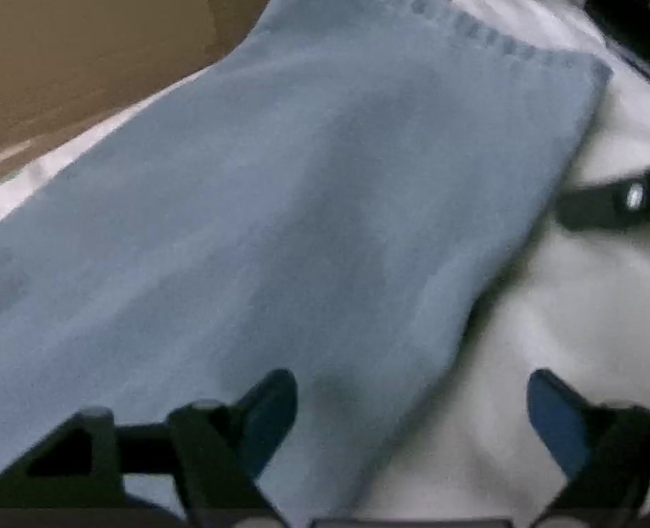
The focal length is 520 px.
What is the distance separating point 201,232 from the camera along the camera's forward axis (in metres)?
0.208

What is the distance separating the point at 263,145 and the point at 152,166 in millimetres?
55

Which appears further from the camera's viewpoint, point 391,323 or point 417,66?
point 417,66

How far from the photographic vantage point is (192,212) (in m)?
0.214

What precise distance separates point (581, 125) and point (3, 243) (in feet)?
0.934

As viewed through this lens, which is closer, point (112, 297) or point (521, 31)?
point (112, 297)

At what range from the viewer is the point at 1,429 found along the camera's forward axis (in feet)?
0.551

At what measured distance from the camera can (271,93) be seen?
0.831ft

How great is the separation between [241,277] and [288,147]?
6.9cm

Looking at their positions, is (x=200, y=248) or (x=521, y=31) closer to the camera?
(x=200, y=248)

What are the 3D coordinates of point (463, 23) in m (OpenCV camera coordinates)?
(0.074, -0.137, 0.264)

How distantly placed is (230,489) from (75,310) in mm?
153

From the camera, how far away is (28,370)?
0.184 m

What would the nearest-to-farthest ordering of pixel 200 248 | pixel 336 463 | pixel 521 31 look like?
pixel 336 463 < pixel 200 248 < pixel 521 31

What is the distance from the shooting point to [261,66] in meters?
0.269

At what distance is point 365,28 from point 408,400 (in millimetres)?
209

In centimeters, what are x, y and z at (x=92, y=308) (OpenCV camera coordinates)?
(-9.4, 1.8, 19.5)

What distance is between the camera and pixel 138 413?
0.545ft

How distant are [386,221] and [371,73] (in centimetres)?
9.4

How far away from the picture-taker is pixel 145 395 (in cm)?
17.0

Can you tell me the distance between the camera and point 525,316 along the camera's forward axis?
170mm

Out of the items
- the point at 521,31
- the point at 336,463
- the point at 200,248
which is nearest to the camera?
the point at 336,463

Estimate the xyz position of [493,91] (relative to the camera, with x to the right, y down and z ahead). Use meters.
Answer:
(0.081, -0.085, 0.236)
